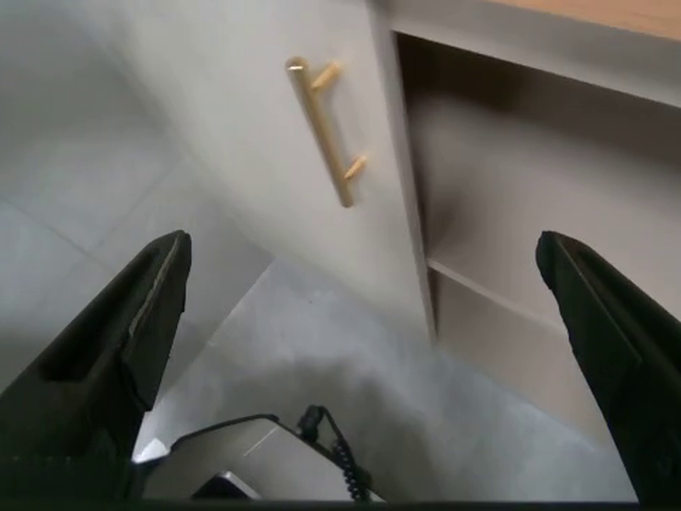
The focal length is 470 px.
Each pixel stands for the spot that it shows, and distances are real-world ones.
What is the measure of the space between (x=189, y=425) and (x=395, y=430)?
463 mm

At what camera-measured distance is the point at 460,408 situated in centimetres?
80.1

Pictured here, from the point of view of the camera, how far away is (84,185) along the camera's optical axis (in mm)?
580

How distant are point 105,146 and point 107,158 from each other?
1.5 cm

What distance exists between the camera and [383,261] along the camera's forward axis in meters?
0.45

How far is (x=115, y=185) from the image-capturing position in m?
0.61

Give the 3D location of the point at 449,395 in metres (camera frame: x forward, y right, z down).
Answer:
(0.817, 0.191, 0.247)

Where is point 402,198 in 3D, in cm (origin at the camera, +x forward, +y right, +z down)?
(32.2, 4.3, -4.0)

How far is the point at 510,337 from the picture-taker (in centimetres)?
70.3

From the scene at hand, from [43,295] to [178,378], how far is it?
49.4 cm

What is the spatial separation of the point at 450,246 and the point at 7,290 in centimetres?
54.8

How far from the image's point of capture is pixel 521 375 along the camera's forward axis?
0.68m

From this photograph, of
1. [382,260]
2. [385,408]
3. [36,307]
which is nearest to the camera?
[382,260]

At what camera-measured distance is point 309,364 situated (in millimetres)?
935

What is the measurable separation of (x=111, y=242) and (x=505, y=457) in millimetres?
689

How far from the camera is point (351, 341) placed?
92.5 centimetres

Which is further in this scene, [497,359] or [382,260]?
[497,359]

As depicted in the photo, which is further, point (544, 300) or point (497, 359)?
point (497, 359)

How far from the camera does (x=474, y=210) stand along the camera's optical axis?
559mm

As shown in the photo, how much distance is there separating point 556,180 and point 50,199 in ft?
1.99

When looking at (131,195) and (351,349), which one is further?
(351,349)

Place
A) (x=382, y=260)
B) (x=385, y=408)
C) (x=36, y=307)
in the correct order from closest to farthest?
(x=382, y=260)
(x=36, y=307)
(x=385, y=408)

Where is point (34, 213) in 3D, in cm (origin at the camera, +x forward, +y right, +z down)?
(55.0, -36.9, -5.0)
